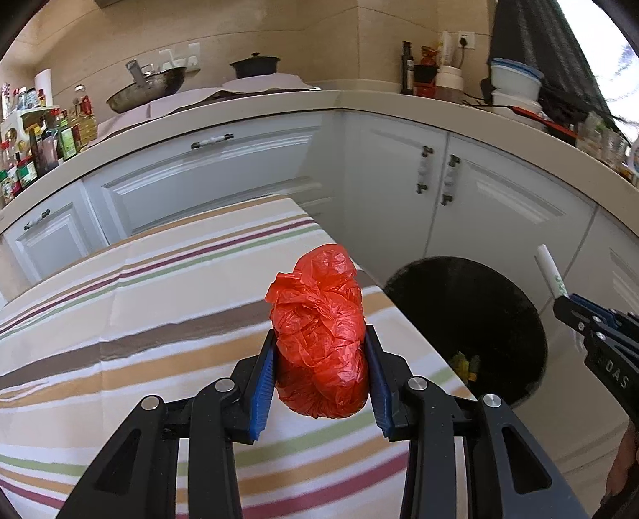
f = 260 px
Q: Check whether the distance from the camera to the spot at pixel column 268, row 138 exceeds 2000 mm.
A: No
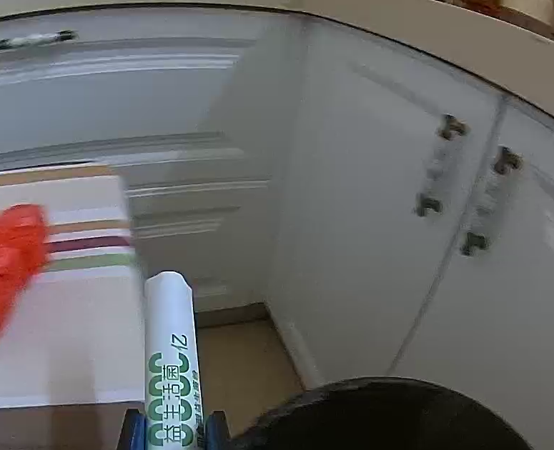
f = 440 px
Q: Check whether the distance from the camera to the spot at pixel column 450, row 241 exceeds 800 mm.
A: No
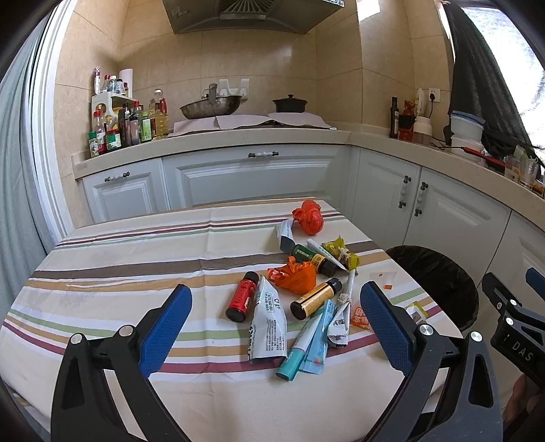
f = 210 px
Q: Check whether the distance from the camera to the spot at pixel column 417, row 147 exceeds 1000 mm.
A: No
